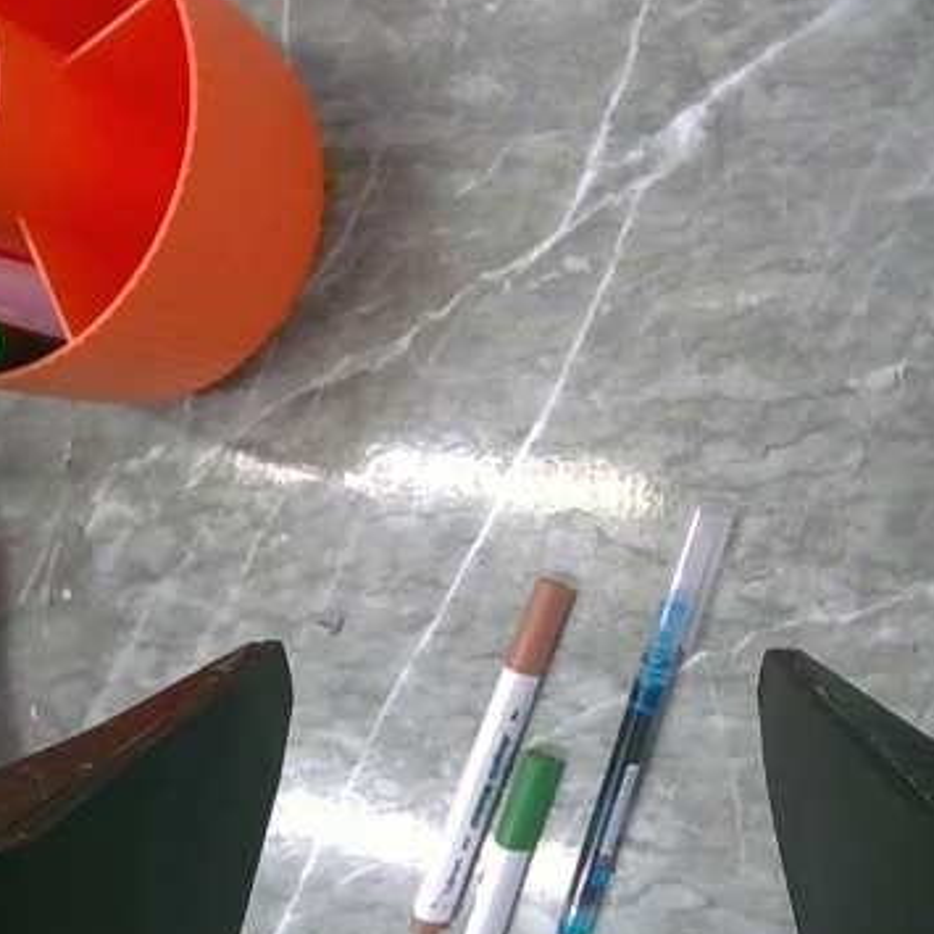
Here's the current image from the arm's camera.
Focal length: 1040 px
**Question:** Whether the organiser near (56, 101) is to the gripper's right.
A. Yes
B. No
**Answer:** B

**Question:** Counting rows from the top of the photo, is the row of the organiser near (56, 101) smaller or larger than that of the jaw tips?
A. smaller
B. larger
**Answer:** A

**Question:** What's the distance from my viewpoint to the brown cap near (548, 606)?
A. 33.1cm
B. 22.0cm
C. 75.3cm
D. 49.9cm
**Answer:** A

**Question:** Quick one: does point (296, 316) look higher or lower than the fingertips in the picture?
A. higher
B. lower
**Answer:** A

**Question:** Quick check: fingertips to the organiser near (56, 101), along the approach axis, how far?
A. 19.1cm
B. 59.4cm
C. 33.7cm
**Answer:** A

